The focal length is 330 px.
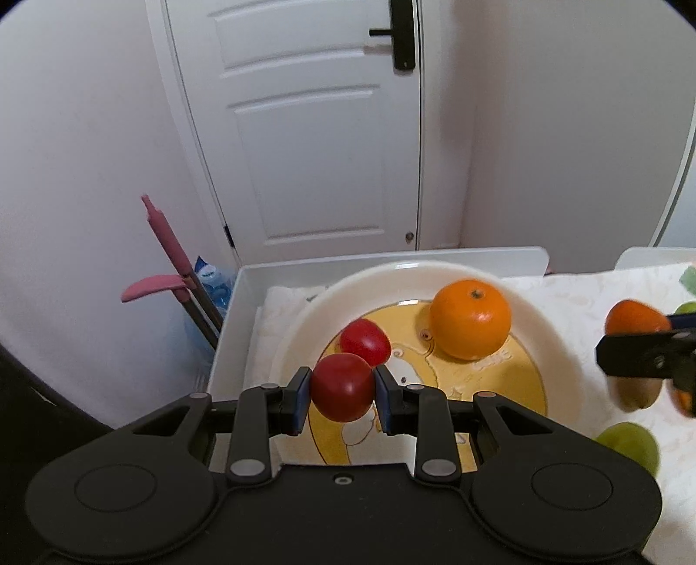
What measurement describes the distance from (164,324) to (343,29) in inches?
40.09

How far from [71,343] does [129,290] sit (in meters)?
0.287

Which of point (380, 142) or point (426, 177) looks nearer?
point (380, 142)

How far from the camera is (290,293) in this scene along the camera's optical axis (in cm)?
26.4

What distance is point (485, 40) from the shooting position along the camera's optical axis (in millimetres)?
659

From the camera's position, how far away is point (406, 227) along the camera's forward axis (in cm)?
125.8

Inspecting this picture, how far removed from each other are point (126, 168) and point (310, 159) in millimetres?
602

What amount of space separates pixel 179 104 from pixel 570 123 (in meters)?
1.091

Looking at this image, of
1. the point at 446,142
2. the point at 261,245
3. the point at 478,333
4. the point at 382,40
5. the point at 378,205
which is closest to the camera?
the point at 478,333

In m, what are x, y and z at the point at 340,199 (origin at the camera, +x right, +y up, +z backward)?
(-0.012, 0.374, -1.156)

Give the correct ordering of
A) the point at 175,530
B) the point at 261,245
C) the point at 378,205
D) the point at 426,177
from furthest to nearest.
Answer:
the point at 261,245 → the point at 378,205 → the point at 426,177 → the point at 175,530

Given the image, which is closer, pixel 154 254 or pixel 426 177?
pixel 154 254

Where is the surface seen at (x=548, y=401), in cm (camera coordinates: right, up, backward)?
(13.7, -6.7, -17.9)

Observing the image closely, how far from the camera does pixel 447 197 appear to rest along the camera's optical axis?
3.770ft

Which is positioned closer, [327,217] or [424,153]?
[424,153]

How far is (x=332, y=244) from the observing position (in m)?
1.307

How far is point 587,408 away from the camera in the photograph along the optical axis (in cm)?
17.9

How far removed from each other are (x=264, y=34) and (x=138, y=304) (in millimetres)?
854

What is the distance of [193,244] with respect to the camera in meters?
1.058

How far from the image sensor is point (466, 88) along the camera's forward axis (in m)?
0.831

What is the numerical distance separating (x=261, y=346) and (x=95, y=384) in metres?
0.573

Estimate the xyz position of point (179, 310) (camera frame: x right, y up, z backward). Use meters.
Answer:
(-0.523, -0.029, -0.940)

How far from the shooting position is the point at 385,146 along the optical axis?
0.999 m
